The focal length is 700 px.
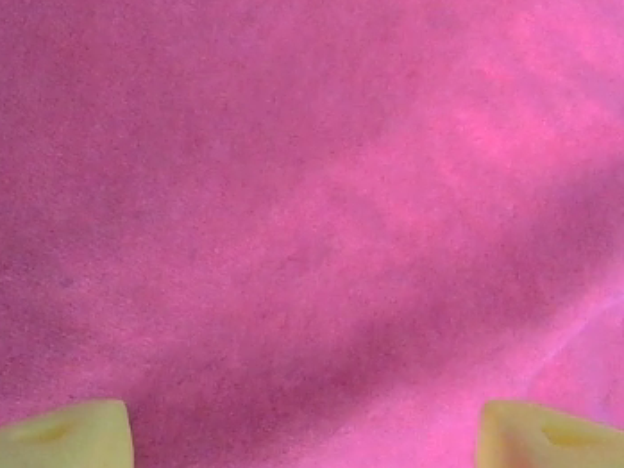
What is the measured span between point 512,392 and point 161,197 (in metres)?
0.11

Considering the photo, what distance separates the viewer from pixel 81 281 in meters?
0.11

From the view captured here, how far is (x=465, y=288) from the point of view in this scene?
6.50 inches

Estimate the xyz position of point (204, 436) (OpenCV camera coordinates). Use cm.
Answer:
(-1.9, 3.5, 12.5)

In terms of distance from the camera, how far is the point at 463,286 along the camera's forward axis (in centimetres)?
16.5

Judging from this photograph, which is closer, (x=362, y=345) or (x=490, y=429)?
(x=490, y=429)

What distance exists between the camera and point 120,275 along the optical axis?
4.31 inches

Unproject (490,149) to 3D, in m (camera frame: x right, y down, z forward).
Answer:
(0.041, -0.020, 0.162)

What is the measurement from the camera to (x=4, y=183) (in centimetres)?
9.5

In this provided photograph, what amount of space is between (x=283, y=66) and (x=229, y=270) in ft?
0.12

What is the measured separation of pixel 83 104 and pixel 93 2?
1.5 cm

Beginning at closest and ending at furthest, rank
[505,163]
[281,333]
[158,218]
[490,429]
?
[490,429]
[158,218]
[281,333]
[505,163]

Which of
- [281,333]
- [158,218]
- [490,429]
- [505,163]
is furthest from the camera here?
[505,163]

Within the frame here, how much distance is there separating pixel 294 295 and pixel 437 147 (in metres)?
0.05

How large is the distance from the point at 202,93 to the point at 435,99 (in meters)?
0.06

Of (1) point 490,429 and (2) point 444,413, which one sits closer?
(1) point 490,429

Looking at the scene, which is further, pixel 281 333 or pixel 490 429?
pixel 281 333

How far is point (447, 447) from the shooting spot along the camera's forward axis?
6.68 inches

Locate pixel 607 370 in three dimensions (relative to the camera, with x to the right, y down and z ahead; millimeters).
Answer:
(89, 41, 217)

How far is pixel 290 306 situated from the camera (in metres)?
0.13

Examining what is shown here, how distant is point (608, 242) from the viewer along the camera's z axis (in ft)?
0.67

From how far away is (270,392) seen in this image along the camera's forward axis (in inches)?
5.23

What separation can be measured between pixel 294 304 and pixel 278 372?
13mm
